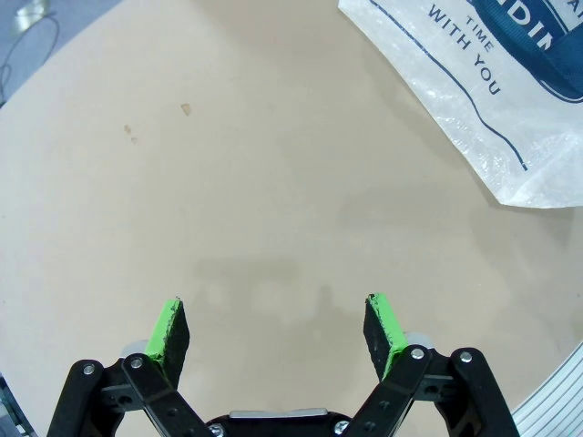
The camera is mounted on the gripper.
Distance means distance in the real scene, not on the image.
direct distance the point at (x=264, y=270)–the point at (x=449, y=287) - 14.9 centimeters
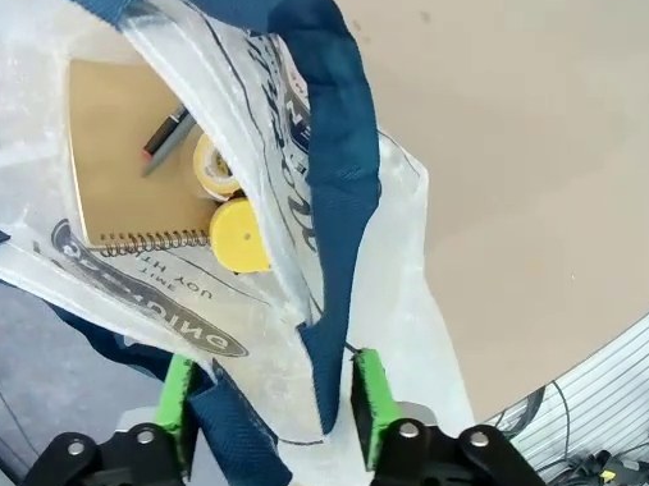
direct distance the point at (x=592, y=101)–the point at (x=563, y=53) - 5.6 centimeters
